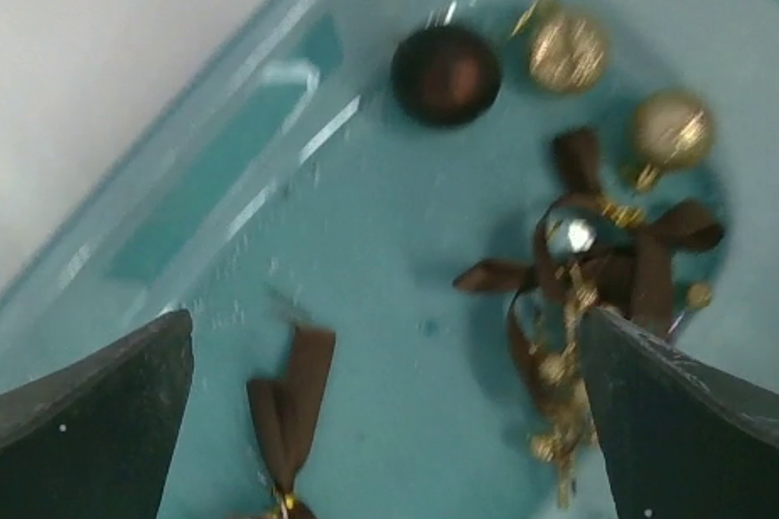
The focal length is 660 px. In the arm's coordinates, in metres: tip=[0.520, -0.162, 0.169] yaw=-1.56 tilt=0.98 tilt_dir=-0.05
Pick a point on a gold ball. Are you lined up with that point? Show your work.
Gold ball: at (675, 120)
Going straight down, the gripper lands at: (362, 316)
Error right in the picture ≈ 0.137 m
Error up in the picture ≈ 0.085 m
Picture right, in the arm's axes = (cos(yaw), sin(yaw)) = (cos(-1.56), sin(-1.56)) = (0.011, -1.000)
Picture up, in the arm's axes = (-sin(yaw), cos(yaw)) = (1.000, 0.011)
Move = error right × picture right + error up × picture up = 0.137 × (0.011, -1.000) + 0.085 × (1.000, 0.011) = (0.087, -0.136) m
New position = tip + move = (0.520, -0.162) + (0.087, -0.136) = (0.607, -0.298) m
Length of the move = √(0.087² + (-0.136)²) = 0.161 m
Lined up (within 0.02 m)? 0.161 ≥ 0.02, so no
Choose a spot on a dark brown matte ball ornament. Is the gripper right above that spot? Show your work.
Dark brown matte ball ornament: at (445, 69)
Going straight down, the gripper lands at: (362, 316)
Error right in the picture ≈ 0.033 m
Error up in the picture ≈ 0.100 m
Picture right, in the arm's axes = (cos(yaw), sin(yaw)) = (cos(-1.56), sin(-1.56)) = (0.011, -1.000)
Picture up, in the arm's axes = (-sin(yaw), cos(yaw)) = (1.000, 0.011)
Move = error right × picture right + error up × picture up = 0.033 × (0.011, -1.000) + 0.100 × (1.000, 0.011) = (0.100, -0.032) m
New position = tip + move = (0.520, -0.162) + (0.100, -0.032) = (0.620, -0.194) m
Length of the move = √(0.100² + (-0.032)²) = 0.105 m
Lined up (within 0.02 m)? 0.105 ≥ 0.02, so no
